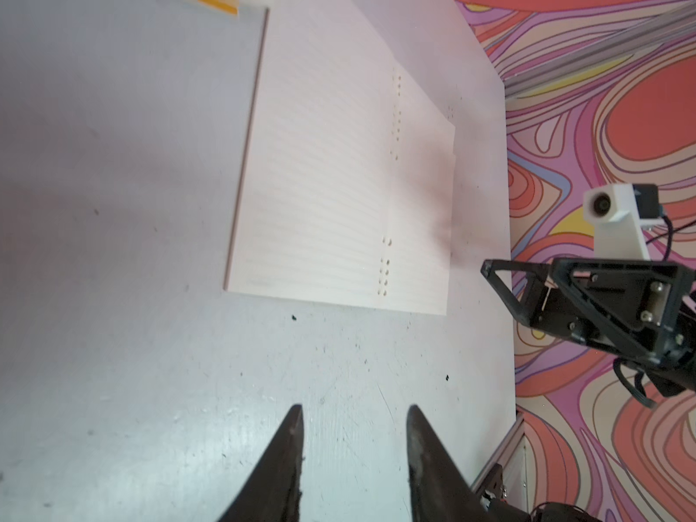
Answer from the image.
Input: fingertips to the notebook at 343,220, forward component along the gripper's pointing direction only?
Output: ~168 mm
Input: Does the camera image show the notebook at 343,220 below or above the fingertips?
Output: above
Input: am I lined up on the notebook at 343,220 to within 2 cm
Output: yes
